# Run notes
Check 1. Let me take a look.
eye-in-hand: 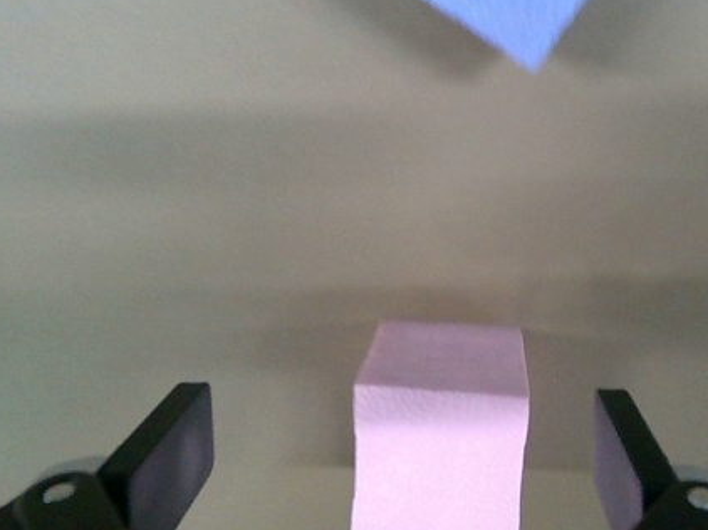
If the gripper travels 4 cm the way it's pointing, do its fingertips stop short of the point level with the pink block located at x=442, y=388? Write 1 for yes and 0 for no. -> 1
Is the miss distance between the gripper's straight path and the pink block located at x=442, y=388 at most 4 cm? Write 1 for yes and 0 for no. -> 1
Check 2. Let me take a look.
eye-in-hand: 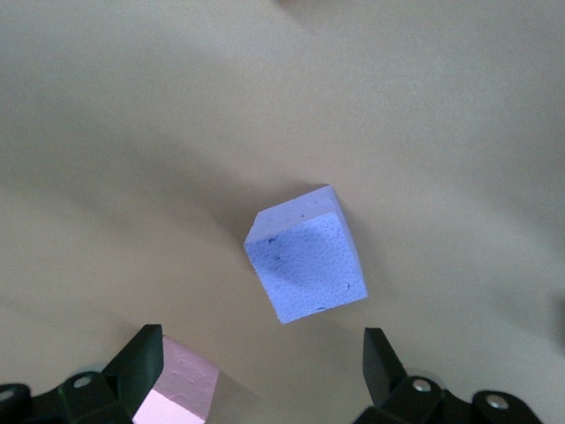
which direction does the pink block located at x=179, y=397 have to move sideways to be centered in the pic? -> Right
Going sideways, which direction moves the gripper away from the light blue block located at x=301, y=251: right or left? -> Left
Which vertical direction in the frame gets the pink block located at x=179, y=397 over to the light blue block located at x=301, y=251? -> Up
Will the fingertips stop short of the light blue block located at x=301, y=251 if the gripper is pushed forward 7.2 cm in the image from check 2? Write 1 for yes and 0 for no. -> 0
